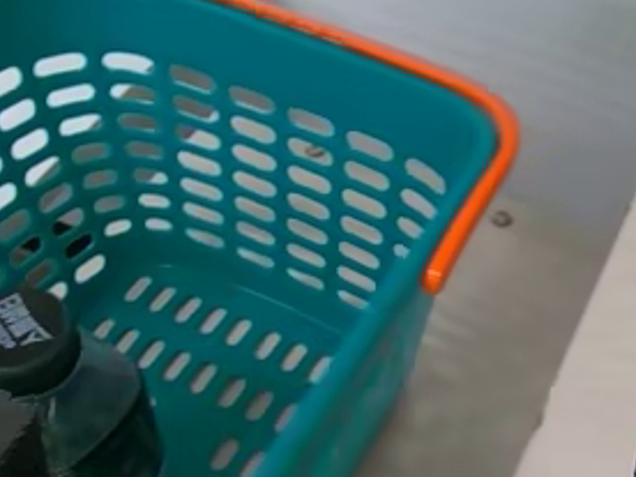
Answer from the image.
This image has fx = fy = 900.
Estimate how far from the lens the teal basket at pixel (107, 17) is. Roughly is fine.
47 cm
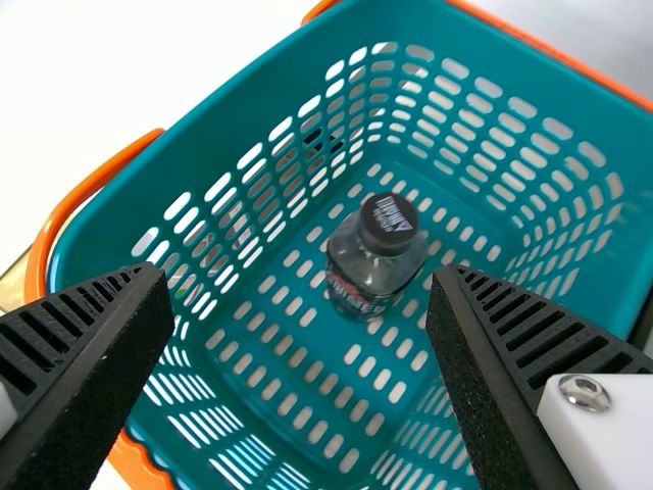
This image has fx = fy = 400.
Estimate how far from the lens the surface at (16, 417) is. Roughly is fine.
6 cm
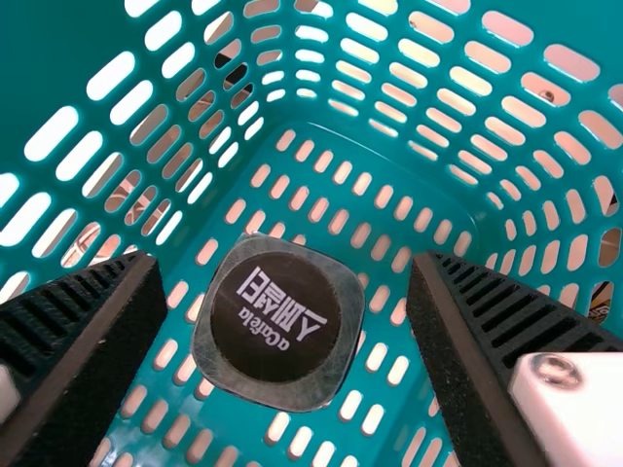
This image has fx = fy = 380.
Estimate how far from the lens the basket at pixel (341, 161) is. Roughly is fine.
31 cm
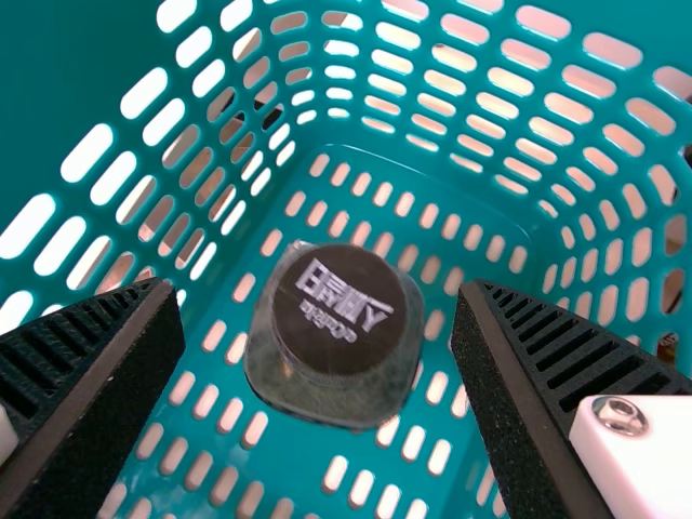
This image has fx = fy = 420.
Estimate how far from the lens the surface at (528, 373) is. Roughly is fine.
8 cm
